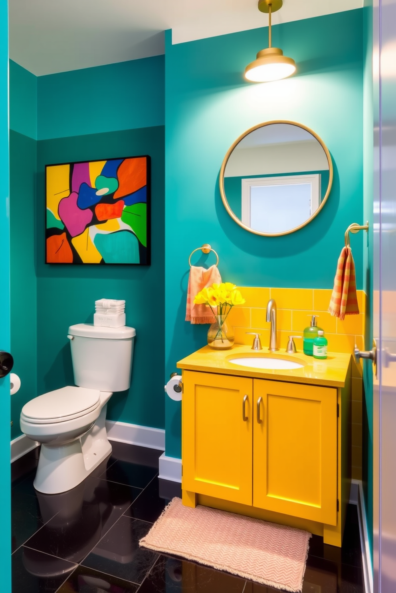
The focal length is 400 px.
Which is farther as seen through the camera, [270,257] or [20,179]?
[20,179]

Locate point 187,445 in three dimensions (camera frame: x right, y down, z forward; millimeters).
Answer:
(-54, 729, 1969)

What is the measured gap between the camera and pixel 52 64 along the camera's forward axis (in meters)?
2.79

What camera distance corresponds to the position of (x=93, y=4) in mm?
2143

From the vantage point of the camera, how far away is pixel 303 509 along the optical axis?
1.75 m

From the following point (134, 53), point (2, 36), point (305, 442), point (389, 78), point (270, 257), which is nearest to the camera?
point (389, 78)

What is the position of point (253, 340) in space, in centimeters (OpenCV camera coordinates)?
(31, 25, 224)

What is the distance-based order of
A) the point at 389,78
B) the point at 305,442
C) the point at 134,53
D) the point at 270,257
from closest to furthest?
the point at 389,78 → the point at 305,442 → the point at 270,257 → the point at 134,53

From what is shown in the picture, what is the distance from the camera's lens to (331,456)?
1.69 meters

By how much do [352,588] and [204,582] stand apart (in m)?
0.57

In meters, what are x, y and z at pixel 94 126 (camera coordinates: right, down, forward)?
(-0.73, -1.20, 2.83)

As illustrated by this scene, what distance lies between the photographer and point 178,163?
2.36m

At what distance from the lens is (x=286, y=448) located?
1.77 metres

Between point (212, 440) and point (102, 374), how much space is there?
1.02m

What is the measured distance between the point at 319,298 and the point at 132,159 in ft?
5.00

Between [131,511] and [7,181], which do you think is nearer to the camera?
[7,181]

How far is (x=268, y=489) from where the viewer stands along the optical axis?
181 centimetres

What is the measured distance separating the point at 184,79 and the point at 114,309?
1458mm

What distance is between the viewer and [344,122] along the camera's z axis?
2021mm

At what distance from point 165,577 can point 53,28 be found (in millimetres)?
2902

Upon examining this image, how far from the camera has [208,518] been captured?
196 cm

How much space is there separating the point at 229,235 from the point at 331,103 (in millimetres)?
838
